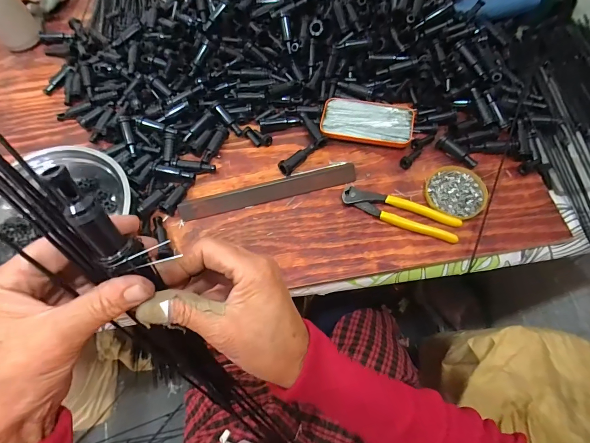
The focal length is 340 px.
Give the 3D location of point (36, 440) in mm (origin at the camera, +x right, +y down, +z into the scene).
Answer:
(-161, 137, 212)

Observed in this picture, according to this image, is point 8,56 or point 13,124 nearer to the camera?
point 13,124

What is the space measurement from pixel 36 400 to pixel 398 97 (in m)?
0.593

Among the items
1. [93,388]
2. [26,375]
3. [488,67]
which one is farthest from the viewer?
[93,388]

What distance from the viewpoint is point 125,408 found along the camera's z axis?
107.2 cm

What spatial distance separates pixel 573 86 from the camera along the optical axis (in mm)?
583

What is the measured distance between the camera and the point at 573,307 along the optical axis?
770mm

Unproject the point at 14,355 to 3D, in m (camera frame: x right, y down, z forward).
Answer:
(-0.152, 0.072, 0.185)

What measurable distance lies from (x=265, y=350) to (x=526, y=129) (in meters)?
0.545

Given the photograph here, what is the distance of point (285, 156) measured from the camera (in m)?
0.549

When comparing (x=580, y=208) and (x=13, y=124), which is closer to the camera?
(x=580, y=208)

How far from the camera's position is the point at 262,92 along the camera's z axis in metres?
0.573

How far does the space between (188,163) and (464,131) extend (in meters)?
0.443

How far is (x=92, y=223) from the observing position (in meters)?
0.194

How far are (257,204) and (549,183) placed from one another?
440mm

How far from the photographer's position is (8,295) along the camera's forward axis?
196mm

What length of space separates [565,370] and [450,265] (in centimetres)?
29.0

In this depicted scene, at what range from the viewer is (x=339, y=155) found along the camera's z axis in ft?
1.793

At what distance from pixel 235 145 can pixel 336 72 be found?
0.216 meters

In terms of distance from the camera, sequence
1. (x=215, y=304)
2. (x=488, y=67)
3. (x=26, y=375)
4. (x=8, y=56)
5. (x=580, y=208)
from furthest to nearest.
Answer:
1. (x=8, y=56)
2. (x=488, y=67)
3. (x=580, y=208)
4. (x=215, y=304)
5. (x=26, y=375)

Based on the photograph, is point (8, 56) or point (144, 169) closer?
point (144, 169)

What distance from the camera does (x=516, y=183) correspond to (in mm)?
510

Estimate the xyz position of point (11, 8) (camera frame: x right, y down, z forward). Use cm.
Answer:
(-55.0, -41.3, 66.1)
